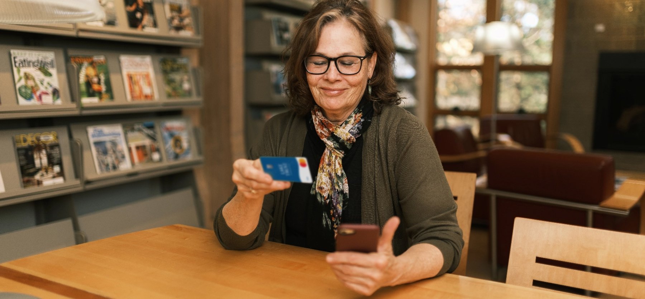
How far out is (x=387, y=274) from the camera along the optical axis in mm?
1025

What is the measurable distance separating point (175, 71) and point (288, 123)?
1.73 meters

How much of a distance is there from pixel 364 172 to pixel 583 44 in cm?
595

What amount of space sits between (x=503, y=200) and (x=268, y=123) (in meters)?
1.97

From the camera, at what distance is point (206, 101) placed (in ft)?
12.1

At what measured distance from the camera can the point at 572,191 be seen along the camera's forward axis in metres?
2.62

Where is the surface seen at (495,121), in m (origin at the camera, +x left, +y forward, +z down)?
(-2.08, 5.75, -0.34)

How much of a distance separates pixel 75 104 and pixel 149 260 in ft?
4.80

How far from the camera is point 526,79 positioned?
21.9 feet

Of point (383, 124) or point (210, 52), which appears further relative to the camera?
point (210, 52)

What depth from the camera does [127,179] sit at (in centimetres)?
275

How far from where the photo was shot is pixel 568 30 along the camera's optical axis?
20.7 ft

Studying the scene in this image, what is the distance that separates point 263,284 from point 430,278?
0.41 metres

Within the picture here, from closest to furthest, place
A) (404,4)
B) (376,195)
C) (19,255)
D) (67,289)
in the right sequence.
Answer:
1. (67,289)
2. (376,195)
3. (19,255)
4. (404,4)

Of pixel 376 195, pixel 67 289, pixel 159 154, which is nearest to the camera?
pixel 67 289

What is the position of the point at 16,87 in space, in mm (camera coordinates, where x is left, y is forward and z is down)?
(1411, 2201, -286)

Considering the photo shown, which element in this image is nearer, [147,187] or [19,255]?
[19,255]

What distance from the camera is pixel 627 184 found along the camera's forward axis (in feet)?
9.16

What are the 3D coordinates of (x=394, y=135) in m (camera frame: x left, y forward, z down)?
(-0.22, 1.45, -0.04)

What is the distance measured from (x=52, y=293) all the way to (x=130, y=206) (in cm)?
184

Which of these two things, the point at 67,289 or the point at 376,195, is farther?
the point at 376,195

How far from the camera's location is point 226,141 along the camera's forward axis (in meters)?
3.64

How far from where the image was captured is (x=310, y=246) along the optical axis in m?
1.57
